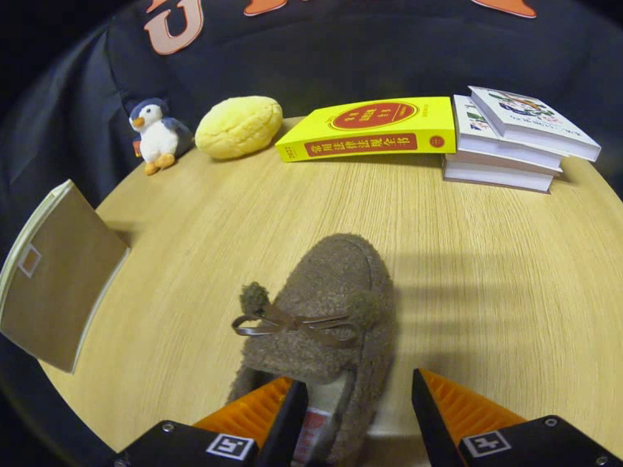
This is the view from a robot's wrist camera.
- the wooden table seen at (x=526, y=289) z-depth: 19.1 centimetres
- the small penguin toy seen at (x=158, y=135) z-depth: 55.3 centimetres
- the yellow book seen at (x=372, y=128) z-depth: 34.4 centimetres
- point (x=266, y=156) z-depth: 47.5 centimetres
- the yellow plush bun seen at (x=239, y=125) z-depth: 43.9 centimetres
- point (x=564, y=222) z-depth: 22.8 centimetres
